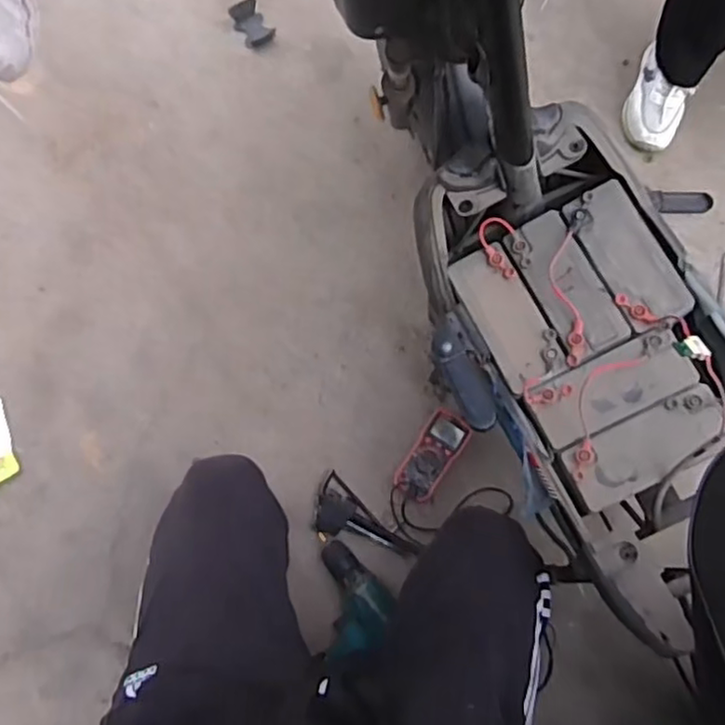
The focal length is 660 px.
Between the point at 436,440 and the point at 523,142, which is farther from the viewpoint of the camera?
the point at 436,440

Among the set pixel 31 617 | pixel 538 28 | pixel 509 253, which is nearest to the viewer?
pixel 509 253

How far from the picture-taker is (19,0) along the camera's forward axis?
359mm

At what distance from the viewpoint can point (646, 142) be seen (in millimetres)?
1128

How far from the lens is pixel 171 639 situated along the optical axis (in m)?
0.67

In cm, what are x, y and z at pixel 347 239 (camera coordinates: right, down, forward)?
(-2.4, -20.7, 111.5)

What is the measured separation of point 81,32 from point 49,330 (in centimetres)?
59.0

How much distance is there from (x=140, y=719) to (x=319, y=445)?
469 mm

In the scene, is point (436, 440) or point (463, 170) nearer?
point (463, 170)

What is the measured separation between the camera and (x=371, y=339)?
1067 mm

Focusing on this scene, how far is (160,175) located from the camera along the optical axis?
1.15 meters

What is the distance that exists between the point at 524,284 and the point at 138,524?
2.101ft

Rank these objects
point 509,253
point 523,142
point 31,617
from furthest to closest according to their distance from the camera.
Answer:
point 31,617
point 509,253
point 523,142

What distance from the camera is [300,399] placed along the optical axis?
1035mm

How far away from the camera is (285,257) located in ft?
3.62

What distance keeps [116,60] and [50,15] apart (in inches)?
5.93

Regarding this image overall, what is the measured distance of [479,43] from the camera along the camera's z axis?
0.57 metres

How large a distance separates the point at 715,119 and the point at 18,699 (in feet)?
4.61

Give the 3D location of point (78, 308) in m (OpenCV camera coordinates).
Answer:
(-0.447, -0.085, 1.057)

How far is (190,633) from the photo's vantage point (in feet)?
2.17

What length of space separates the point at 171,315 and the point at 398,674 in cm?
65.1

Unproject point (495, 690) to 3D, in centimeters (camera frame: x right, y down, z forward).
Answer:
(12.9, 31.6, 62.8)

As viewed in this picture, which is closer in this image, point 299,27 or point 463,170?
point 463,170
